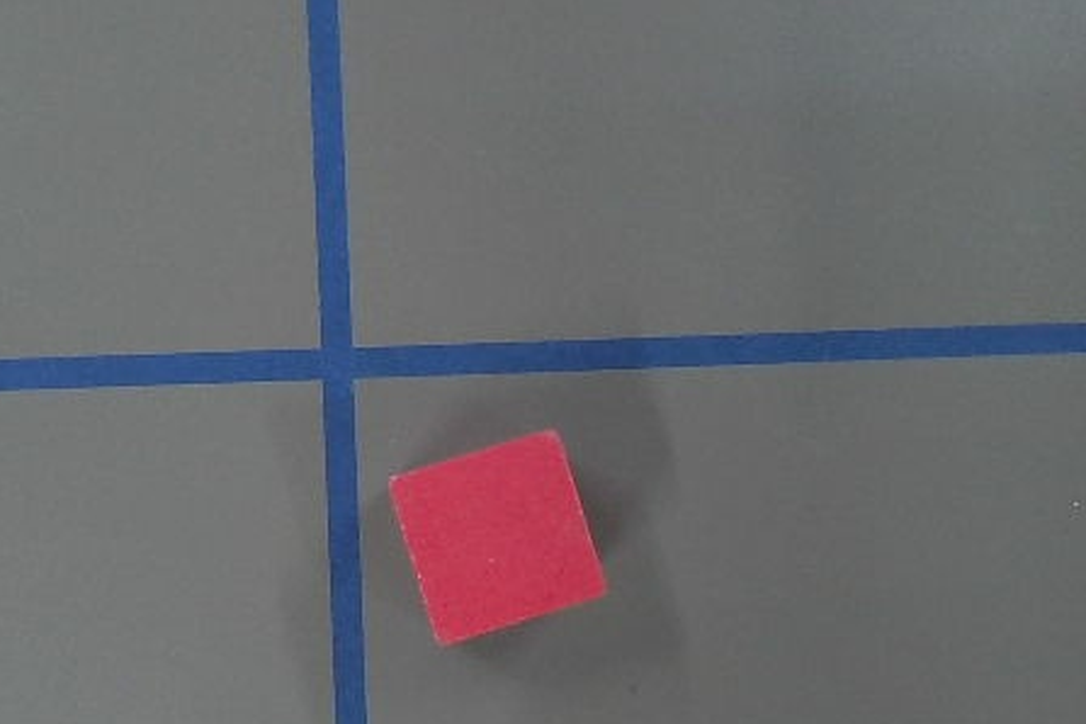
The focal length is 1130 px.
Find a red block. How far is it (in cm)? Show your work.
Position in the image: (496, 530)
Edge pixels: (471, 452), (524, 621)
Size in the image = sqrt((524 - 471)**2 + (621 - 452)**2) = 177 px
Physical size ~ 4.9 cm
Distance = focal length * physical size / size in the image = 1130 * 4.9 / 177 = 31.3 cm
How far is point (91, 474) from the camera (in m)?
0.35
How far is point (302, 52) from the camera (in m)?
0.35
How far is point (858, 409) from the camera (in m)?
0.37
